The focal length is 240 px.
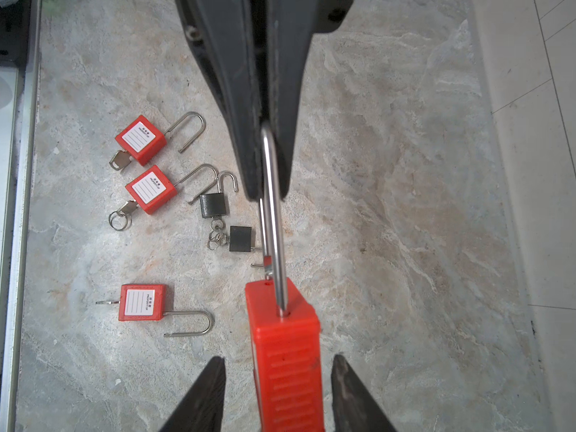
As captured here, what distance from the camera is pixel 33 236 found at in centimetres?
27.1

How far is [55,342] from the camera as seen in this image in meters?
0.255

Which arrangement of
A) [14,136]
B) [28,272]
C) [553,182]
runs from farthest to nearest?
[553,182], [14,136], [28,272]

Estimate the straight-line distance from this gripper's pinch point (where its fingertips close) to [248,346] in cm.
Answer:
24.1

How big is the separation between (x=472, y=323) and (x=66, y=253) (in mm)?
578

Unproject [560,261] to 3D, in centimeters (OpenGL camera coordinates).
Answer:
(42.5, -6.7, -40.9)

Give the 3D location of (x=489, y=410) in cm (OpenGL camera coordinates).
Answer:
(30.0, -27.2, -36.8)

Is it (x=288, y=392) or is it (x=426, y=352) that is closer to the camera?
(x=288, y=392)

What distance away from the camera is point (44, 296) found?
0.261 m

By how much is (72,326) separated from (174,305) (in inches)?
4.54

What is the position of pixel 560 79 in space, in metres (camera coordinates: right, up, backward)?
(0.415, 0.195, -0.420)

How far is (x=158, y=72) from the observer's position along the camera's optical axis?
1.137 ft

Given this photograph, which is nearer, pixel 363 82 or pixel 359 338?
pixel 359 338

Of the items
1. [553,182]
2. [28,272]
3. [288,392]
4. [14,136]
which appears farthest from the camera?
[553,182]

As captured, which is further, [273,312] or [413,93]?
[413,93]

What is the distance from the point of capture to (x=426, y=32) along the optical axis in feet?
1.582

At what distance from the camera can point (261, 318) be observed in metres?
0.071

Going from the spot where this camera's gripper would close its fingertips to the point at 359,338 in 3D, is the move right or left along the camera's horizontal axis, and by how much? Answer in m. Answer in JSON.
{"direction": "right", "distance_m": 0.107}

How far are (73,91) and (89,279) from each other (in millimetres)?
235

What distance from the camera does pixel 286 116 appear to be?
0.237 feet

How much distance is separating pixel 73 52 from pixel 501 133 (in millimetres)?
708

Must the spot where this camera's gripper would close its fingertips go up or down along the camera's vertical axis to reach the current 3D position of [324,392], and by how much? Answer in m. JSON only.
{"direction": "down", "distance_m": 0.165}

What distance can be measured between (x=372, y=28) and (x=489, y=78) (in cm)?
24.5

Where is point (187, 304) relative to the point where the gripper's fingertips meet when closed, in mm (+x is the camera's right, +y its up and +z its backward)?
(-122, -50, -207)

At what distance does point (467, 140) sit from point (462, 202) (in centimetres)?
10.7

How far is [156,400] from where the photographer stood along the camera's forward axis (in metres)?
0.268

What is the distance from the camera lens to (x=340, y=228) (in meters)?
0.367
